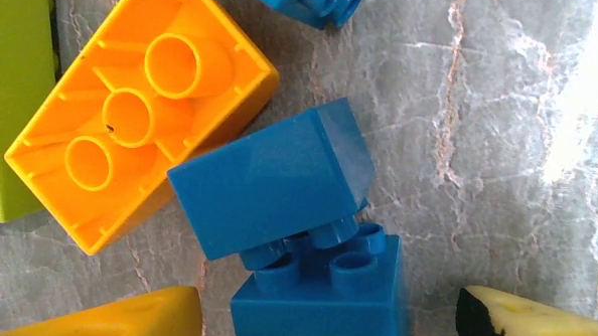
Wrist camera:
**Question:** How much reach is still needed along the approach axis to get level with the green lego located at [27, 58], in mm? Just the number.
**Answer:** 30

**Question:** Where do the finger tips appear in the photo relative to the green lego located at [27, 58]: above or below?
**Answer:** below

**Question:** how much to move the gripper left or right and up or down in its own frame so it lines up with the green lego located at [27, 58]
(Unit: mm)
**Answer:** left 75, then up 53

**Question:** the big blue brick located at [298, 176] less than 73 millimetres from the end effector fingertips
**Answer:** yes

